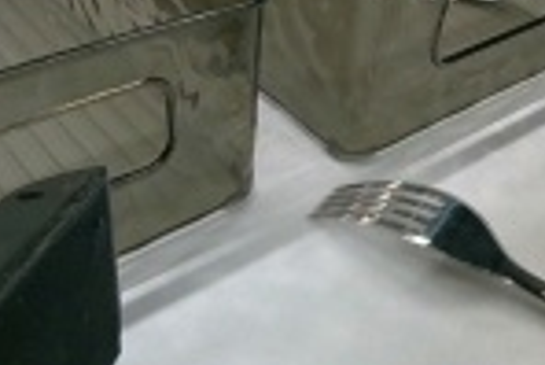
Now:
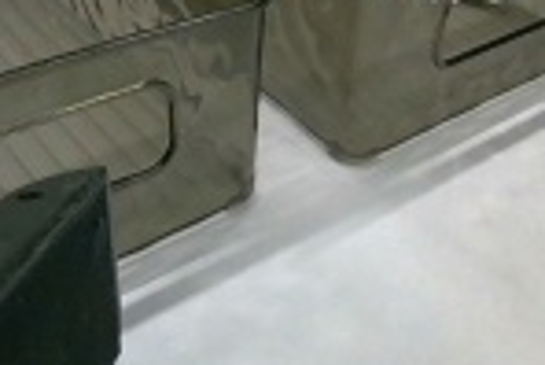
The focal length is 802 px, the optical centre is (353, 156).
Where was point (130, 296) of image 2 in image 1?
[130, 293]
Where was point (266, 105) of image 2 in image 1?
[264, 102]
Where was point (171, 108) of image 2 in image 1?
[169, 106]
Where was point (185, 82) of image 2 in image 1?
[183, 80]
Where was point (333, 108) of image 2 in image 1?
[331, 106]
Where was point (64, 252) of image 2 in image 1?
on the gripper
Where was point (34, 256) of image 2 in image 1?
on the gripper
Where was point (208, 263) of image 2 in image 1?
[206, 261]
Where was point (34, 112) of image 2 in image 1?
[33, 109]
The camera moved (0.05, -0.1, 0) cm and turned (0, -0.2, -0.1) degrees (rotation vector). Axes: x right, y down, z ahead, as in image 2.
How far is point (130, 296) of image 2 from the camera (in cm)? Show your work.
Same point in image 1: (130, 293)
Lens distortion: small
Without the rotation = (130, 293) rotated by (0, 0.2, 0.1) degrees = (133, 292)
Shift in y = 292 − 296 = -4 px, too small to triangulate
Depth ≈ 23.4 cm
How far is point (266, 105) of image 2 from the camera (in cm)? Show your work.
Same point in image 1: (264, 102)
Lens distortion: small
Without the rotation = (264, 102) rotated by (0, 0.2, 0.1) degrees = (267, 102)
Shift in y = 102 − 105 = -3 px, too small to triangulate
Depth ≈ 31.1 cm
